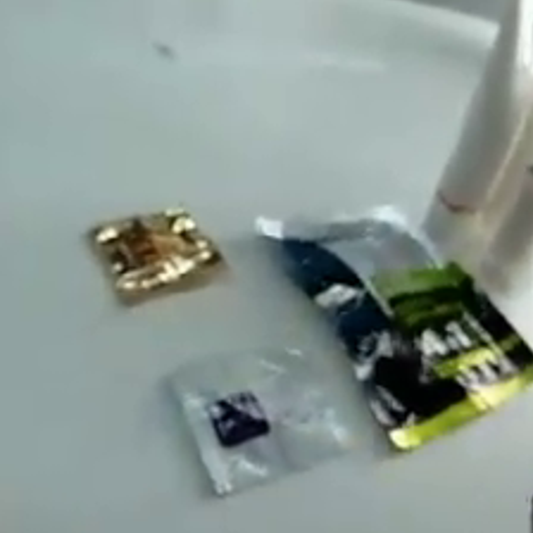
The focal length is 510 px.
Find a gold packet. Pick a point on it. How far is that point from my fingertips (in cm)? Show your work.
Where the fingertips would meet: at (225, 482), depth ≈ 12.4 cm
Gold packet: at (155, 255), depth ≈ 27.5 cm
Forward = object depth − fingertip depth = 27.5 − 12.4 = 15.1 cm
Right of the fingertips ≈ -4.1 cm
Down from the fingertips ≈ -6.8 cm
Distance = √(forward² + right² + down²) = √(15.1² + (-4.1)² + (-6.8)²) = 17.1 cm
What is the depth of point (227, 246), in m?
0.290
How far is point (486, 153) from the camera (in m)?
0.270
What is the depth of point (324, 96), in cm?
48.2
